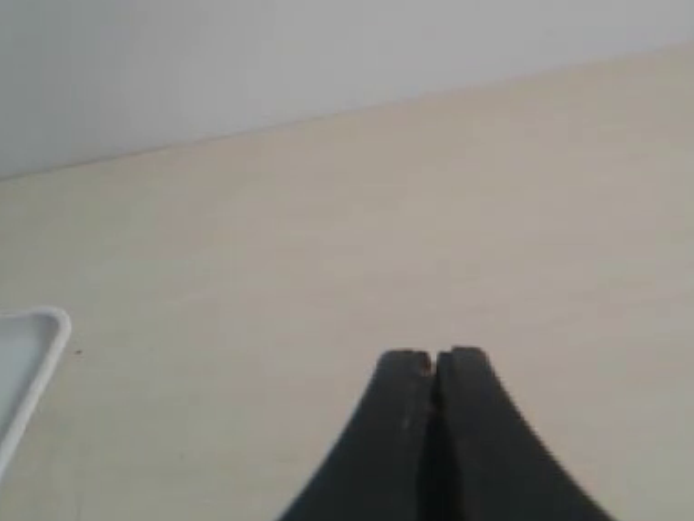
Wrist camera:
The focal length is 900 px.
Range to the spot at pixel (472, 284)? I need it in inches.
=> The camera is 18.8 in from the spot at pixel (472, 284).
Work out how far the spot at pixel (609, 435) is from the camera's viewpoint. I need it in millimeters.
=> 372 mm, roughly.
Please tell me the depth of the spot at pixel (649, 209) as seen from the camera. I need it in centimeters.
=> Maybe 49.9 cm.
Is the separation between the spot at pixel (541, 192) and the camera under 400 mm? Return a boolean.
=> False
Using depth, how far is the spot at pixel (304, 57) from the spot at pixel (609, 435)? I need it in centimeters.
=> It's about 40.3 cm.
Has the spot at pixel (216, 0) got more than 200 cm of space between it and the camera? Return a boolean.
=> False
